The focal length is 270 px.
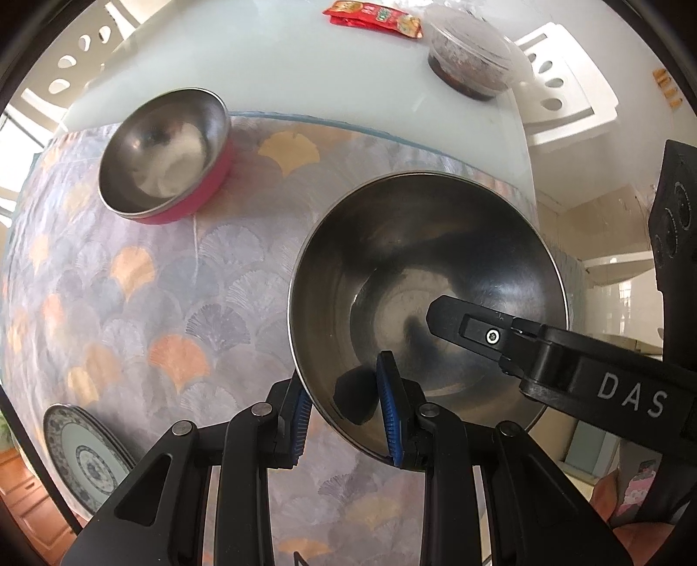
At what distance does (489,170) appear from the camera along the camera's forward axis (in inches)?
10.48

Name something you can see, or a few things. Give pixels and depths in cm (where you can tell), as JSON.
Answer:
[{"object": "blue outer wall", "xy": [429, 300]}, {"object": "pink outer wall", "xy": [203, 191], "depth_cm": 16.9}]

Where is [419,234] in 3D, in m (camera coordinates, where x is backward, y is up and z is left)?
(-0.139, 0.032, -0.039)

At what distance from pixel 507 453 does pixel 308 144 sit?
259 millimetres

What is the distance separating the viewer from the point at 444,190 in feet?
0.393

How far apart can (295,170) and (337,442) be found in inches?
9.52

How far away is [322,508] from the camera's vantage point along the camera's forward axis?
0.202 meters

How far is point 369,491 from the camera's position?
21.2 centimetres

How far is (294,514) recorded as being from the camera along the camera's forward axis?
19.6cm

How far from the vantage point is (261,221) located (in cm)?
21.3

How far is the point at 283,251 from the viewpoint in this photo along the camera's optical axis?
215mm

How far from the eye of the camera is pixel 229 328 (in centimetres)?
20.6

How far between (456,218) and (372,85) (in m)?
0.239

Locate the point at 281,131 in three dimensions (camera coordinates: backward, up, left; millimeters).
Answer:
(-218, 154, 61)

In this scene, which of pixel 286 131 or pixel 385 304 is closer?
pixel 385 304

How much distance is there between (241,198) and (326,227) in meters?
0.139

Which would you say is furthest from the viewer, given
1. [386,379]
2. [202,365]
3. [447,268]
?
[202,365]

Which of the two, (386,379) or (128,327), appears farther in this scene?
(128,327)
